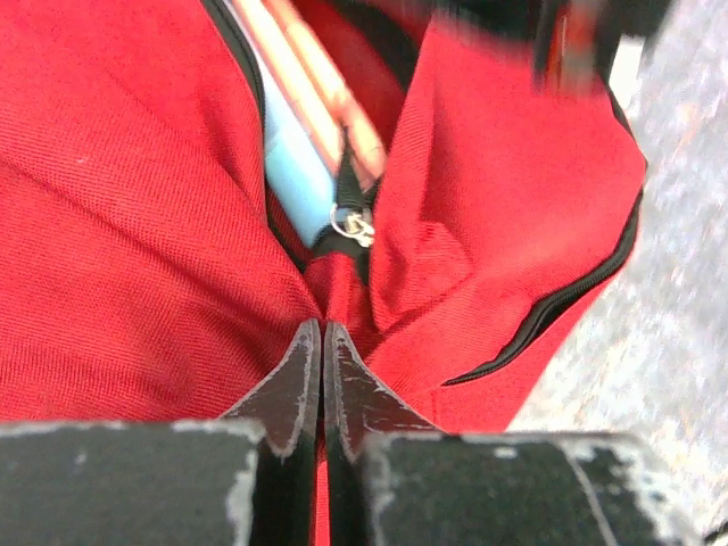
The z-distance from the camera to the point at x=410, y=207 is 17.1cm.
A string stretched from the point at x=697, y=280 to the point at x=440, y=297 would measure 29.7cm.
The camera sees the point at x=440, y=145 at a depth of 19.2cm.
